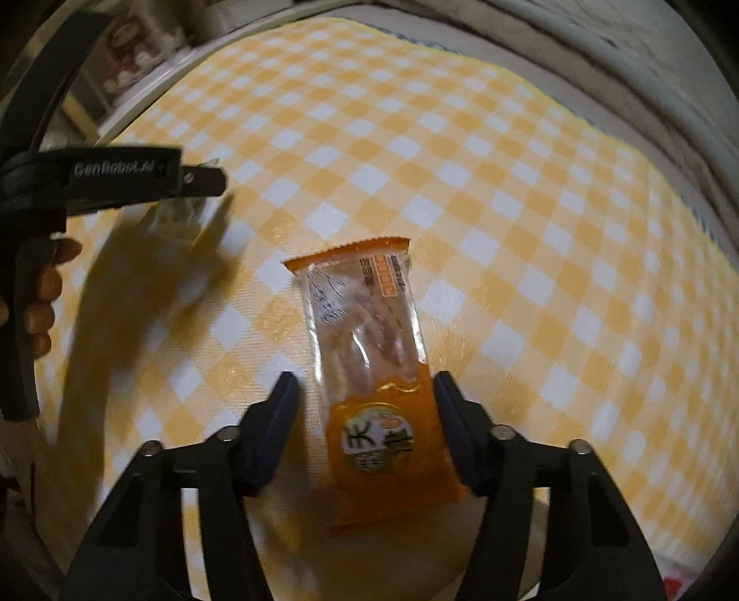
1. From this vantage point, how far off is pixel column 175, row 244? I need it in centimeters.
14.1
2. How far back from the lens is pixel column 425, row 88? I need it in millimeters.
171
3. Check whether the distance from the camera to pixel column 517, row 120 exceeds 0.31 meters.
no
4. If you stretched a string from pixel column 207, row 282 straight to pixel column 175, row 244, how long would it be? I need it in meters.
0.042
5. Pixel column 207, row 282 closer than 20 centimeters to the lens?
yes
